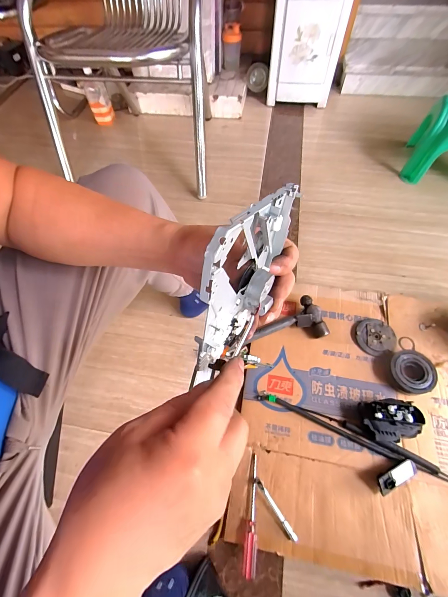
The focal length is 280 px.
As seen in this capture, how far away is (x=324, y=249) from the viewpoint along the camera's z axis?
0.93 meters

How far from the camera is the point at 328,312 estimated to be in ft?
2.59

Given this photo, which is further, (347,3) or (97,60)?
(347,3)

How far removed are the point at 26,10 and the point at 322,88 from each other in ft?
3.93

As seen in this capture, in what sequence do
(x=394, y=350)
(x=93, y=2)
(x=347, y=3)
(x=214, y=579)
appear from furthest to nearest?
(x=93, y=2), (x=347, y=3), (x=394, y=350), (x=214, y=579)

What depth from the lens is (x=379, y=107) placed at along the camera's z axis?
143.5 centimetres

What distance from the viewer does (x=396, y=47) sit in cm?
155.7

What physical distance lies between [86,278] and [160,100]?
4.304ft

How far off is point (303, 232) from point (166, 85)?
95.8cm

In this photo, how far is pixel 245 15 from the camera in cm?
136.2

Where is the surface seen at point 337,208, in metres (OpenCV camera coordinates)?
(0.420, -0.334, 1.028)

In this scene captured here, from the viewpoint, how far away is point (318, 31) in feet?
3.84

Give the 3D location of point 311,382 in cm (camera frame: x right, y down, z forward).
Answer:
(21.9, 21.1, 69.4)

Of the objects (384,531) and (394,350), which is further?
(394,350)

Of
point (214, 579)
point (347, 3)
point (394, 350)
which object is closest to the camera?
point (214, 579)

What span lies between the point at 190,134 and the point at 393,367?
4.098 ft

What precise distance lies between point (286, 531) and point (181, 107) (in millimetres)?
1611

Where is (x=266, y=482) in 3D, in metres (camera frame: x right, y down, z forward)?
(0.090, 0.389, 0.584)

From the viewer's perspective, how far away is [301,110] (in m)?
1.36

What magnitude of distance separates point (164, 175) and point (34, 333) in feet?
3.09

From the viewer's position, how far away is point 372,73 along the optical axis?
140.0cm

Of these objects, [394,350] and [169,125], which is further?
[169,125]

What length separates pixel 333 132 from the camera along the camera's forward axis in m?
1.31
